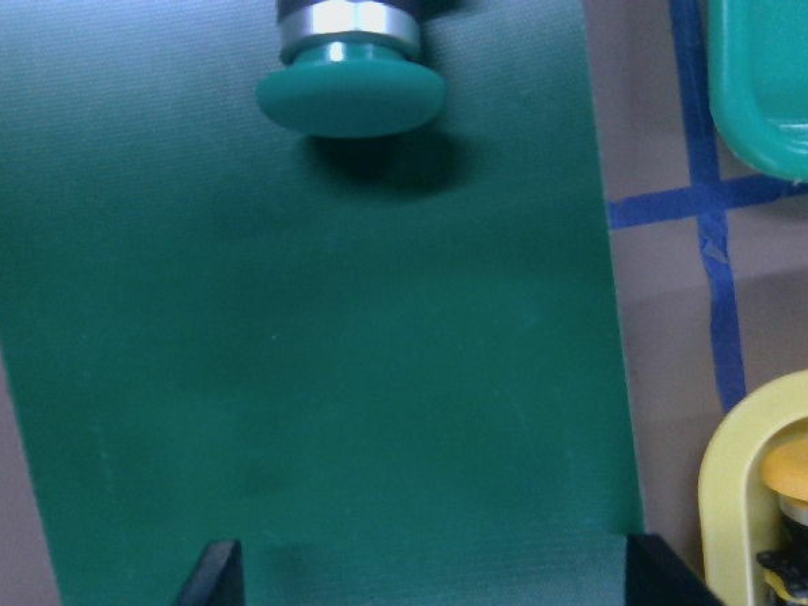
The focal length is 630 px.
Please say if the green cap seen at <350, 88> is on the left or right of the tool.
left
